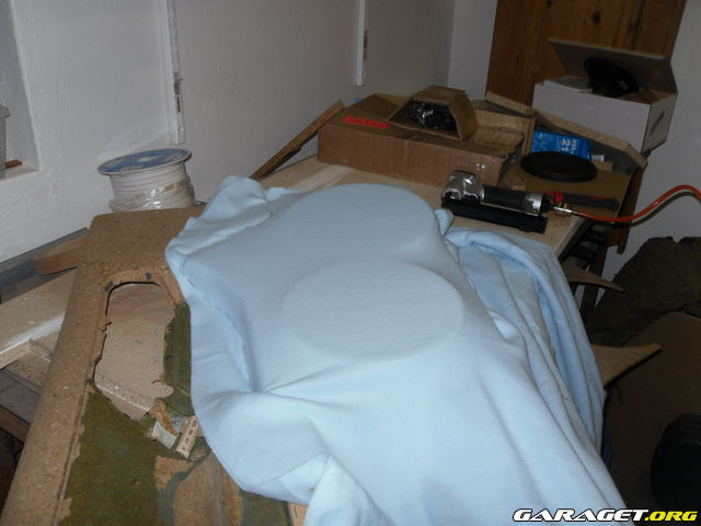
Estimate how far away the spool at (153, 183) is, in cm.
128.9
